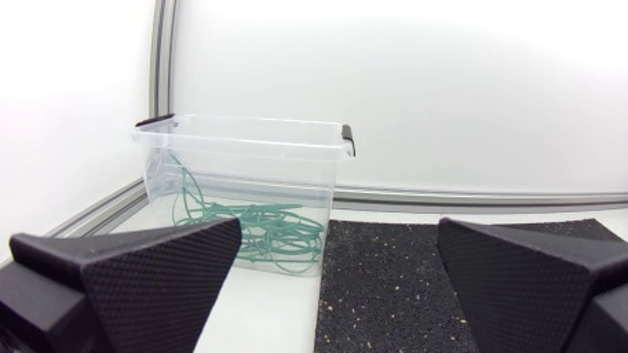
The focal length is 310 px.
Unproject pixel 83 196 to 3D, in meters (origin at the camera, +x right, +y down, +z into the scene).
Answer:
(-0.375, 0.043, 0.406)

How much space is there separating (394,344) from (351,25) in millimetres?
537

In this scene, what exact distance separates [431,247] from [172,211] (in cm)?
37.0

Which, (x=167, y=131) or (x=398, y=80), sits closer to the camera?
(x=167, y=131)

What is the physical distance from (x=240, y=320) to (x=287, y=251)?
10.7 centimetres

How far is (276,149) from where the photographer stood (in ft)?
1.05

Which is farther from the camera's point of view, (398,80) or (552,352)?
(398,80)

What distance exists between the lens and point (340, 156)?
0.32 meters

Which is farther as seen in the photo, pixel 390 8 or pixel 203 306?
pixel 390 8

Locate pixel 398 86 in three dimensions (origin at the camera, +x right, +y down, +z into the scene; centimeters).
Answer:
(16.6, -17.6, 57.9)

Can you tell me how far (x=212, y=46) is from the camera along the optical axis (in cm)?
58.6

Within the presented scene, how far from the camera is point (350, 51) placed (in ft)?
1.86

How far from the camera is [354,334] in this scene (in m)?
0.28

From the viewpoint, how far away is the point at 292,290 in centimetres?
36.1

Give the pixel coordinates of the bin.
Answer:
(248,139)

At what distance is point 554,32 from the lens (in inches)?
19.64

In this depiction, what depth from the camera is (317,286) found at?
372 millimetres

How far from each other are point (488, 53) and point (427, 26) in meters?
0.14
